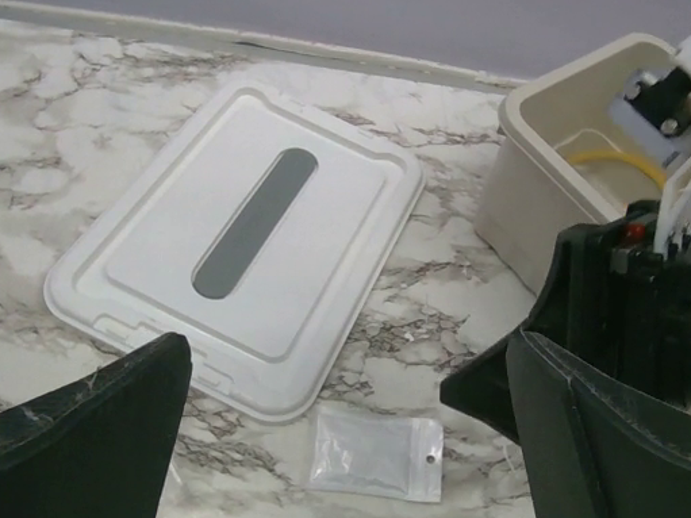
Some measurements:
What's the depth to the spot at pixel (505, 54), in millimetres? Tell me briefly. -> The spot at pixel (505, 54) lies at roughly 667 mm from the camera.
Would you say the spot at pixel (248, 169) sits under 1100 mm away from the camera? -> Yes
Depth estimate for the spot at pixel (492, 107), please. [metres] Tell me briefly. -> The camera sees the spot at pixel (492, 107) at a depth of 0.637 m.
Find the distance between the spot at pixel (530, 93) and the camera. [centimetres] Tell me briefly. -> From where the picture was taken, the spot at pixel (530, 93) is about 43.0 cm away.
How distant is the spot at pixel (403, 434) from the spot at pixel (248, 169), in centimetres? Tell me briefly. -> Between the spot at pixel (248, 169) and the spot at pixel (403, 434), the distance is 25.9 cm.
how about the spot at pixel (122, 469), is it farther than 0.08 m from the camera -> Yes
